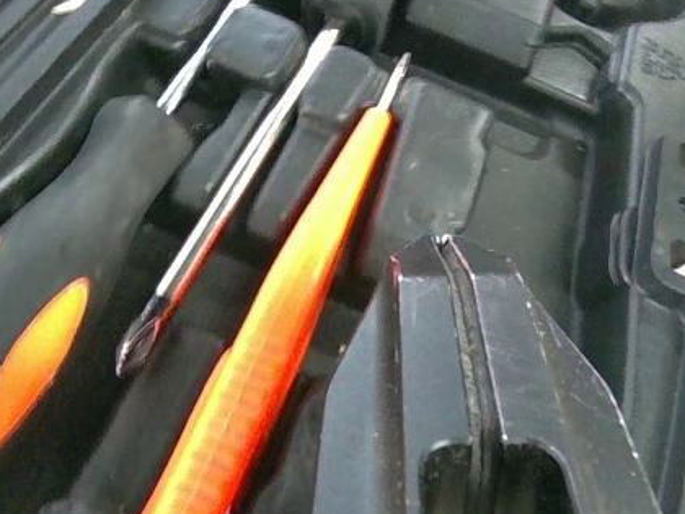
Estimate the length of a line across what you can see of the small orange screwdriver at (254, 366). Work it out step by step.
Actual size ≈ 1.3 cm
Edges: (225, 352), (293, 385)
Size in the image = √((293 − 225)² + (385 − 352)²) = 76 px
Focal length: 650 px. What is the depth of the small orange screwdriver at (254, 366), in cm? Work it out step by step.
Depth = focal length × actual size / size in the image = 650 × 1.3 / 76 = 11.1 cm
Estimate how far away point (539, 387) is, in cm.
6.3
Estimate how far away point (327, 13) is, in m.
0.15
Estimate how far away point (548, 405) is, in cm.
6.2
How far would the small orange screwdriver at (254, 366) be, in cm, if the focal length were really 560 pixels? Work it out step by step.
Depth = focal length × actual size / size in the image = 560 × 1.3 / 76 = 9.6 cm
